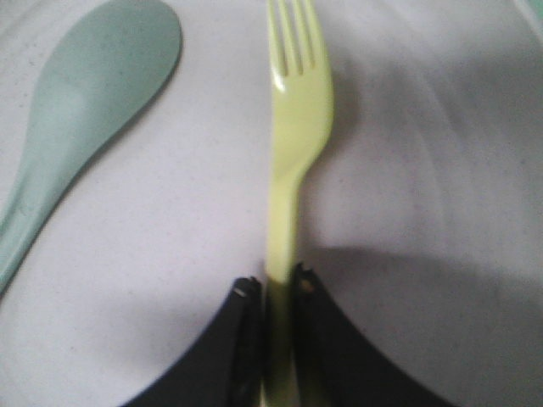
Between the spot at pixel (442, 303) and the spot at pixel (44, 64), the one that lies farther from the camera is the spot at pixel (44, 64).
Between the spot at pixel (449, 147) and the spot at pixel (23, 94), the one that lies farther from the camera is the spot at pixel (23, 94).
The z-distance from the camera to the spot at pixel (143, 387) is 5.6 in.
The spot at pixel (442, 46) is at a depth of 5.0 in.
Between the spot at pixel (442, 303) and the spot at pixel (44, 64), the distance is 6.1 in.
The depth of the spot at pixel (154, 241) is 5.7 in.
